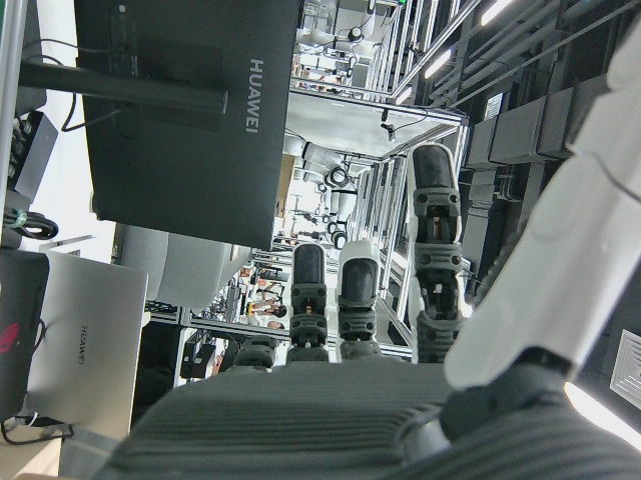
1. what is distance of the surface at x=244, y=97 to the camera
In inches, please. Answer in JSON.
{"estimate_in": 27.2}
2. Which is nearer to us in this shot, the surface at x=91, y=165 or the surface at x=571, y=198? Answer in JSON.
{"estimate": "surface at x=571, y=198"}
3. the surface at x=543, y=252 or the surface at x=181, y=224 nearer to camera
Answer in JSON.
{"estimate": "surface at x=543, y=252"}
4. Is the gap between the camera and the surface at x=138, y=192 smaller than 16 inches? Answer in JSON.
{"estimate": false}
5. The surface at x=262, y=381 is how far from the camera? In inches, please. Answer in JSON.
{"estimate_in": 4.6}
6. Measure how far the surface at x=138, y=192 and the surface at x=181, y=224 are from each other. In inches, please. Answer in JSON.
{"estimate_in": 3.5}
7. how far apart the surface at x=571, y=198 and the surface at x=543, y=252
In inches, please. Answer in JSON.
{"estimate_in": 0.4}
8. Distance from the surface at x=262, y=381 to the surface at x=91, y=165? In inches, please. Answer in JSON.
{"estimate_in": 30.3}
